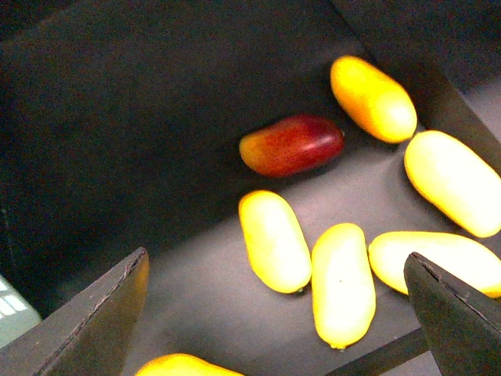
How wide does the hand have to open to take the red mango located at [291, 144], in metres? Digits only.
0.066
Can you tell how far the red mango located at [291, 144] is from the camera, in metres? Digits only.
0.351
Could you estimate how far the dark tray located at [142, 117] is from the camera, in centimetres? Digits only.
44.8
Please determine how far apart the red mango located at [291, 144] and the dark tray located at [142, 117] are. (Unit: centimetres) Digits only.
23.0
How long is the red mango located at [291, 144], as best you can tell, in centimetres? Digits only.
11.9
